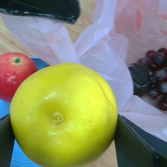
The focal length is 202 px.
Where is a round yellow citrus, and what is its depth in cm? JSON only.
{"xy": [64, 115], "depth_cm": 11.3}
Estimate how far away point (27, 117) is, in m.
0.116
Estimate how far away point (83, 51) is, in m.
0.196
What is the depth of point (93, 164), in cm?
33.2
